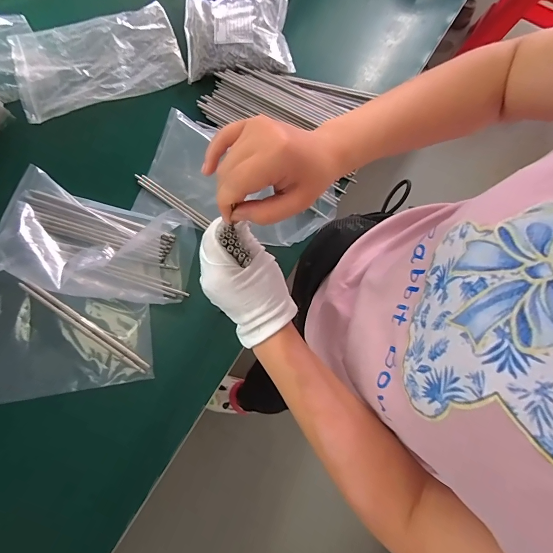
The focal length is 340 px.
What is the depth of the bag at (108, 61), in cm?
64.6
